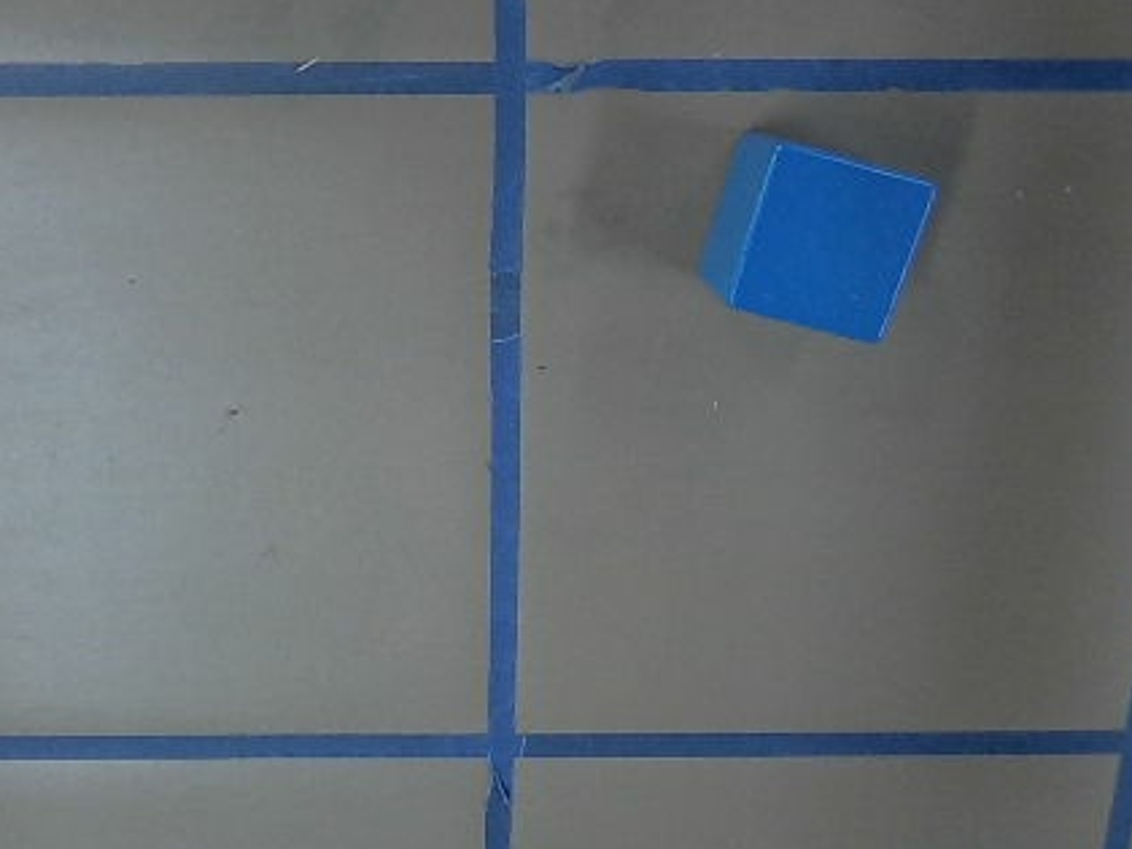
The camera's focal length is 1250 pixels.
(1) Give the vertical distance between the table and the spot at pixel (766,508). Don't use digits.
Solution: Zero inches
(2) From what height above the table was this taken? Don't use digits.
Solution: Sixteen inches
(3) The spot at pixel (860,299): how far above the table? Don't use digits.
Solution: Two inches
